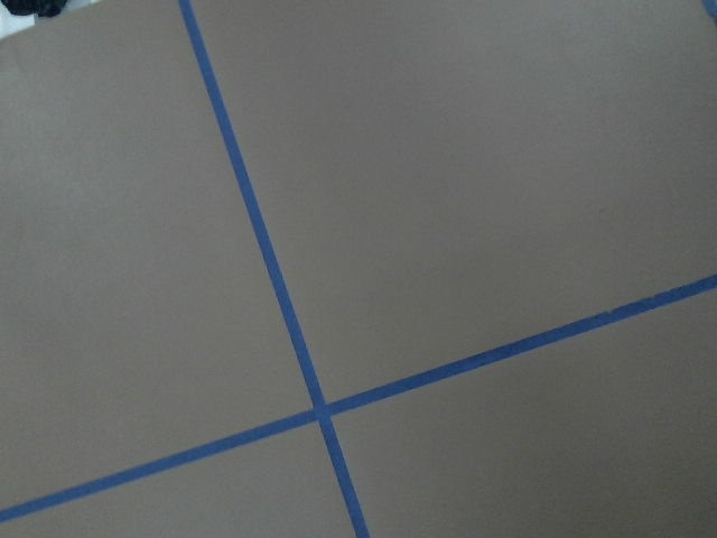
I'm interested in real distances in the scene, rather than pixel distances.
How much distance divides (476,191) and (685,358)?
0.657 ft

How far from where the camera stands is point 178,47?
43.9 centimetres

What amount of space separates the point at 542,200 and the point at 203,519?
0.364 m

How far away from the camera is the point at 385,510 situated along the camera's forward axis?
0.398 meters

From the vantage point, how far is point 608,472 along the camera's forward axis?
388 mm

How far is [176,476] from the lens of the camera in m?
0.411

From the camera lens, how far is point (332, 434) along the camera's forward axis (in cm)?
40.5

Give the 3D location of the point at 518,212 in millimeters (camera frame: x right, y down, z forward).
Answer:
(124, -47, 408)

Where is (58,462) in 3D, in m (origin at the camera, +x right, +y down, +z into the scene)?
(-0.242, 0.153, 0.418)

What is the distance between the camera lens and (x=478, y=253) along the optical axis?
1.336 ft

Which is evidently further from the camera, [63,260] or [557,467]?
[63,260]

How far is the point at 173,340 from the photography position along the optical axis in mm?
419

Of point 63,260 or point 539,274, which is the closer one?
point 539,274

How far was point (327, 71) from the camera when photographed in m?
0.428

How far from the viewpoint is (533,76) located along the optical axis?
41.5 cm

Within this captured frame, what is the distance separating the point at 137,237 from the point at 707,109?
0.464 metres

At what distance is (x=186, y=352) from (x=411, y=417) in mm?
186

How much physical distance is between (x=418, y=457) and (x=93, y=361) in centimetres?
27.1

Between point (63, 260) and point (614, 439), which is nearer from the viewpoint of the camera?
point (614, 439)

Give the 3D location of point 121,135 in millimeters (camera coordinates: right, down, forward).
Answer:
(-199, -115, 436)

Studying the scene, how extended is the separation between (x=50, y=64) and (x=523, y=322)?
45.0 centimetres
